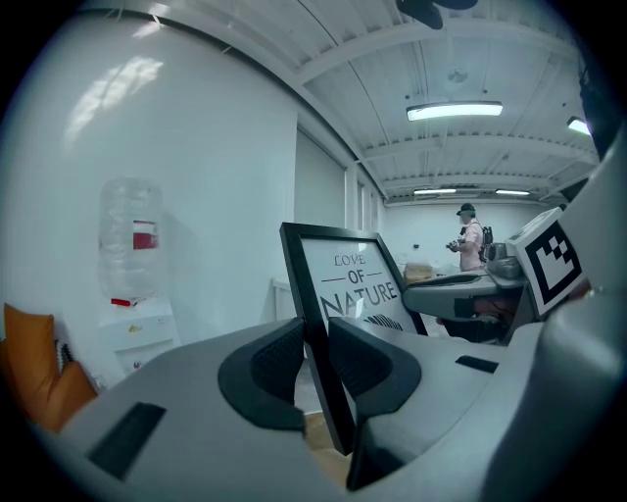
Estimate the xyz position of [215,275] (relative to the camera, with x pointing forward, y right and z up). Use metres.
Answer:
(0.829, -0.629, -0.193)

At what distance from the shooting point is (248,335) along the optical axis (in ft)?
0.235

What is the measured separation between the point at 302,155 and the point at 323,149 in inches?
24.95

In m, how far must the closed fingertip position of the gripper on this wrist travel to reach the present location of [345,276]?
0.038

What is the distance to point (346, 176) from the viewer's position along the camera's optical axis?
2746 millimetres

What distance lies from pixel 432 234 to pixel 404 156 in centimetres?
282.8

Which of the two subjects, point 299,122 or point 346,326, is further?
point 299,122

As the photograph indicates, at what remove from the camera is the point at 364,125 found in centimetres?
186.3

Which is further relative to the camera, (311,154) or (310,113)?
(311,154)

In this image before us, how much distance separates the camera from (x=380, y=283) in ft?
0.460

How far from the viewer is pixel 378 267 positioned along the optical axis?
0.149 m

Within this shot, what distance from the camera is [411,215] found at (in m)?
4.294

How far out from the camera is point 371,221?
393.9 cm

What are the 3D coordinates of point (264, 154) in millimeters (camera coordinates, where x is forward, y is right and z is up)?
(1078, -412, 750)

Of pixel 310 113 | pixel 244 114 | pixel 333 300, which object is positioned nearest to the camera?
pixel 333 300

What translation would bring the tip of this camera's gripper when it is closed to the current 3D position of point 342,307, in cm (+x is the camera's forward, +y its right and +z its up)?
(0.6, 1.6, 0.1)

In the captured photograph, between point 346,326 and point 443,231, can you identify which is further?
point 443,231

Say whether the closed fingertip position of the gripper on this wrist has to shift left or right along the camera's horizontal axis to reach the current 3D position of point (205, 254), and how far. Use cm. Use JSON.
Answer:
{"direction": "left", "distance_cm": 66.8}

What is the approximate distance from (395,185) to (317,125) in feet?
10.053

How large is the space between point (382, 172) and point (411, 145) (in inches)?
52.62

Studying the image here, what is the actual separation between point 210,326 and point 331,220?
2041mm

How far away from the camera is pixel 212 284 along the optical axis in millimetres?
812

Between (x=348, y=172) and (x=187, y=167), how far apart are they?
2.705 metres

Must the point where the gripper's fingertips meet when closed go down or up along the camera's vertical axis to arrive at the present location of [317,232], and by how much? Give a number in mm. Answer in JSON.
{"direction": "up", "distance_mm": 65}

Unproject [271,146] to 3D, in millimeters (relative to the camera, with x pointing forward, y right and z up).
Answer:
(1131, -368, 863)

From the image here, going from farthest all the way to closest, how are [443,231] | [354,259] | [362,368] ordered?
[443,231] > [354,259] > [362,368]

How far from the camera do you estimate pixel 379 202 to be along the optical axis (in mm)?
4382
